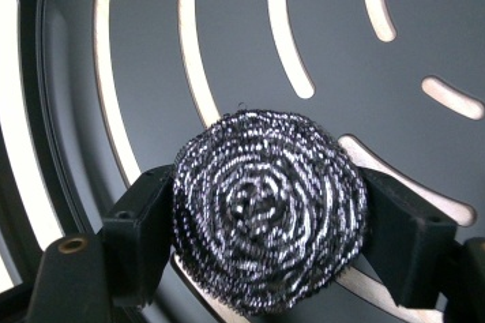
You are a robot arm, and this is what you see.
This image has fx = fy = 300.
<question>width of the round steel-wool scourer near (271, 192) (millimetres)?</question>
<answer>48 millimetres</answer>
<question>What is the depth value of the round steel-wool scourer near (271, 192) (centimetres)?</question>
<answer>6.7 centimetres</answer>
